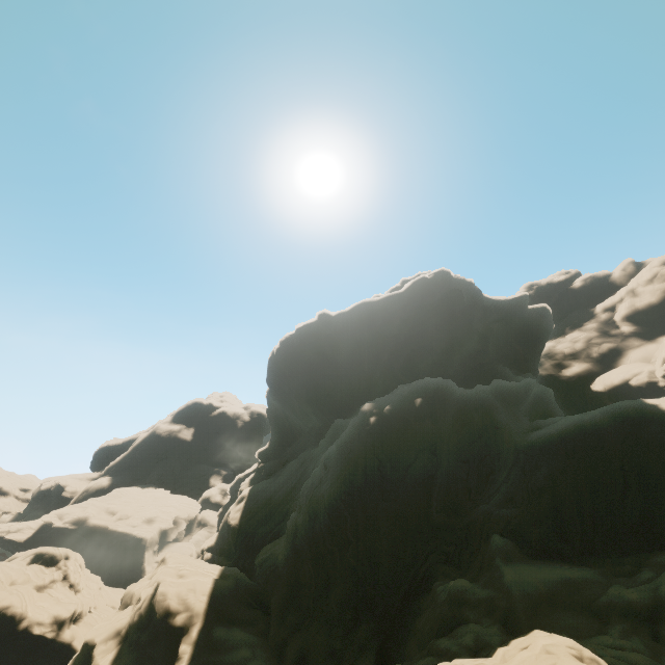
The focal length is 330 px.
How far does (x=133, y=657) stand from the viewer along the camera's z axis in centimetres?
2623

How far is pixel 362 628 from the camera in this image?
2359 centimetres

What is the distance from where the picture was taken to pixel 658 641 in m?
14.8

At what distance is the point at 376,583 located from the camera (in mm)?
24688

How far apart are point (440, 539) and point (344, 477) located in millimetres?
9213

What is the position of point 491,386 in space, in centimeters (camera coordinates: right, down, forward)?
(1516, 509, 3161)

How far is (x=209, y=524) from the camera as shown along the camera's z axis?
79250mm

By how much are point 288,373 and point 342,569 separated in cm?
3270

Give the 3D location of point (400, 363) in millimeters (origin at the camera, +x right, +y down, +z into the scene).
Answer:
(9441, 4252, 46125)

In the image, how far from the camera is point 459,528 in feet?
86.4

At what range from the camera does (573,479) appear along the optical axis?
24.0m

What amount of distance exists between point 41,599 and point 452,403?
155 feet

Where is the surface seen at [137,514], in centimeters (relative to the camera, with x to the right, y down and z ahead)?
(-4208, 3938, 7181)

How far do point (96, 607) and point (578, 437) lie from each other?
57.8 m

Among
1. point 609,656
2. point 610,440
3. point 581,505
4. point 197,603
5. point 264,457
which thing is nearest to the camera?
point 609,656

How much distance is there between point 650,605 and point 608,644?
402 cm

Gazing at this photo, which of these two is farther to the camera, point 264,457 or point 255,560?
point 264,457

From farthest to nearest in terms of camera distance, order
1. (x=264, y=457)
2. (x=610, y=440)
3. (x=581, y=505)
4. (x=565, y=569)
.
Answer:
(x=264, y=457) > (x=610, y=440) > (x=581, y=505) > (x=565, y=569)

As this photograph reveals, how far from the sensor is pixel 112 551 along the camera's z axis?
64.1 meters

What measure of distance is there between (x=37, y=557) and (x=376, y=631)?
4066cm

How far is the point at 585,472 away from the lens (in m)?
24.1

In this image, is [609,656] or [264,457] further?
[264,457]

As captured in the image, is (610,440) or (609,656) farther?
(610,440)
